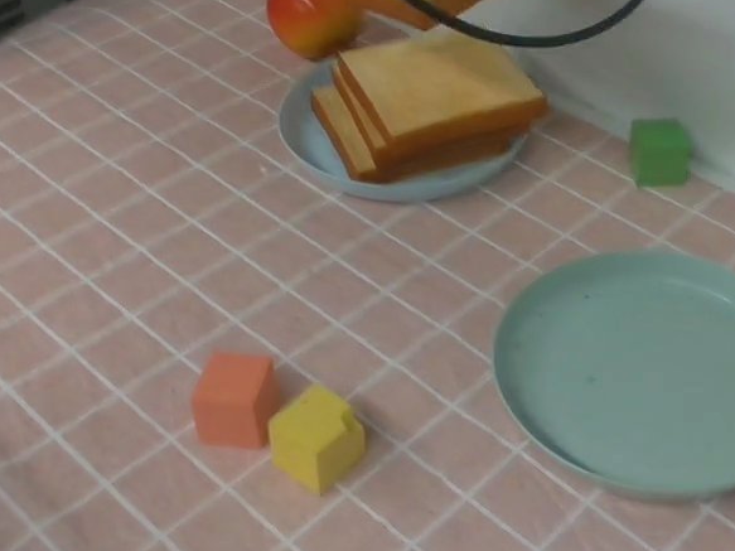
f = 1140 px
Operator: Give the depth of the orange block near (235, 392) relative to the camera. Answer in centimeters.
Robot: Approximately 60.8 centimeters
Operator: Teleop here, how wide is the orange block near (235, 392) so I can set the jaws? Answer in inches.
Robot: Approximately 1.8 inches
